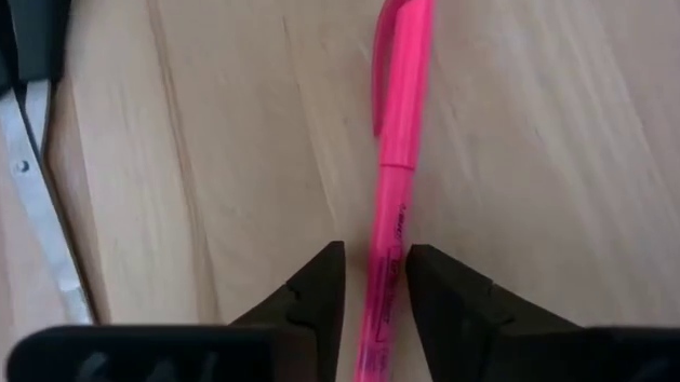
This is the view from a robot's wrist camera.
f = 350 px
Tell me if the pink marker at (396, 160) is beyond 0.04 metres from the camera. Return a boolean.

true

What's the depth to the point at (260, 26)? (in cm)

It's about 9.9 centimetres away.

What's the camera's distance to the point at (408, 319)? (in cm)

Close to 9.0 centimetres.

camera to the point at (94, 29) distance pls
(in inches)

It's roughly 4.4 inches from the lens.

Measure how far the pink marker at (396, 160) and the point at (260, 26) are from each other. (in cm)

5.5 centimetres

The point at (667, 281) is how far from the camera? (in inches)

It's about 3.1 inches away.

